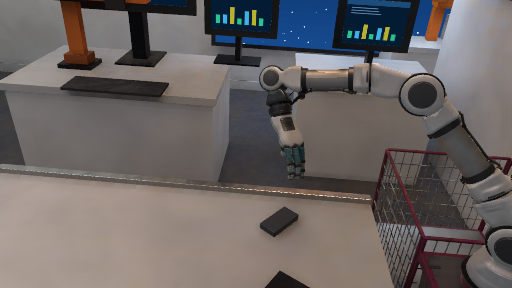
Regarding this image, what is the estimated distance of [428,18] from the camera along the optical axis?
3839 millimetres

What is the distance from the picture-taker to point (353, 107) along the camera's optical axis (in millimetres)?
2709

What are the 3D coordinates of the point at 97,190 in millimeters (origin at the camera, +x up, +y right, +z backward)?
(-158, -540, -1344)

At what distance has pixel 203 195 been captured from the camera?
1.349 m

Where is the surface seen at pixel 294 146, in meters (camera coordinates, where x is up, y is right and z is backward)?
(-0.007, 0.101, -1.035)

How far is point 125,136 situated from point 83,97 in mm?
343

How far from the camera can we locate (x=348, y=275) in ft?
3.522

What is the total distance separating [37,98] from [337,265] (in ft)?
7.114

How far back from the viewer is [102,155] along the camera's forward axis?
8.603 ft

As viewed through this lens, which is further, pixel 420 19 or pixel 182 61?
pixel 420 19

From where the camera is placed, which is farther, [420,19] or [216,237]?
[420,19]

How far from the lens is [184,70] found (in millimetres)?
2737

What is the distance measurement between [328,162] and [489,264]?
1.971 metres

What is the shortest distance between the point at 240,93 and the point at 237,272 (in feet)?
11.240

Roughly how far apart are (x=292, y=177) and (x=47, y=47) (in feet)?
14.203

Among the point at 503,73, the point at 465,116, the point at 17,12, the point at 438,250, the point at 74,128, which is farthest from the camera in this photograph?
the point at 17,12

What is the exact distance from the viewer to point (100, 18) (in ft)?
13.865

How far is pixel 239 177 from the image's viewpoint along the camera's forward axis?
295.6 cm

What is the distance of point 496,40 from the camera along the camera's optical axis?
2.430 m

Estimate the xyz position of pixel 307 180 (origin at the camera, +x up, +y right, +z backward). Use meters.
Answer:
(-0.274, 0.387, -2.966)

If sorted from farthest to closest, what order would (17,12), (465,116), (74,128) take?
(17,12) > (465,116) > (74,128)

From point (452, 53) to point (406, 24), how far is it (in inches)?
22.54

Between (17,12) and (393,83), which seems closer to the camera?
(393,83)
